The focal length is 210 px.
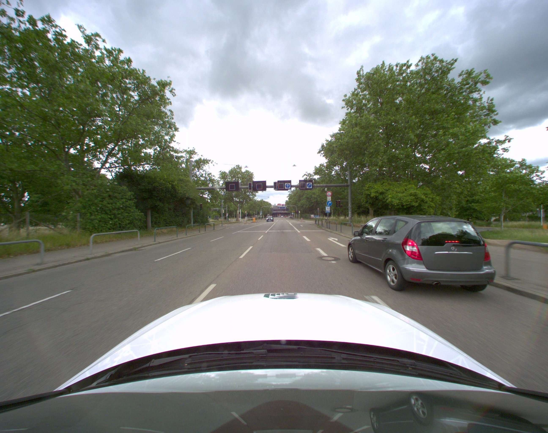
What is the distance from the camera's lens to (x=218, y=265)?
6416 mm

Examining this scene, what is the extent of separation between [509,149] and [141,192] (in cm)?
2827

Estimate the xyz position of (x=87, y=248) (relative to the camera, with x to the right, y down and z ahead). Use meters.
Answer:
(-9.84, 1.71, 10.62)

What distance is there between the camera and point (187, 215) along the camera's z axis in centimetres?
2612

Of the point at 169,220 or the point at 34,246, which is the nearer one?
the point at 34,246

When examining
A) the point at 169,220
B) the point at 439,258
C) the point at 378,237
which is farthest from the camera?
the point at 169,220

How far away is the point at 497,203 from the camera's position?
30118 mm

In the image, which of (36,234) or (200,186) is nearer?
(36,234)

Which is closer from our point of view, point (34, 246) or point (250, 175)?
point (34, 246)

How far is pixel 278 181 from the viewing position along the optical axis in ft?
87.6

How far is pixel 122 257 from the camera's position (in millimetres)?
8643

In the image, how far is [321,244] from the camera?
433 inches

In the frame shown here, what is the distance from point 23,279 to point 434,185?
26468 millimetres

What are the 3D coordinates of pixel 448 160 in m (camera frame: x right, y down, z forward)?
(14.07, -4.46, 16.90)

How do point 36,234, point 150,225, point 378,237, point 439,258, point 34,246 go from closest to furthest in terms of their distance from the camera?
point 439,258 → point 378,237 → point 34,246 → point 36,234 → point 150,225

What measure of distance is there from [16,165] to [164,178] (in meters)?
9.01

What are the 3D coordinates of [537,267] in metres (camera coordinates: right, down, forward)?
(6.67, 1.33, 5.27)

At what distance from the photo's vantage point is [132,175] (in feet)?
56.7

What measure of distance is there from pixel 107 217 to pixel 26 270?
30.3 feet

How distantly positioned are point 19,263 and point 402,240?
1211 cm

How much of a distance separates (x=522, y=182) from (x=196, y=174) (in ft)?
160

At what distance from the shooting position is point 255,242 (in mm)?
11877

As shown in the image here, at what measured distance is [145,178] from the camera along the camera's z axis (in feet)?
57.6
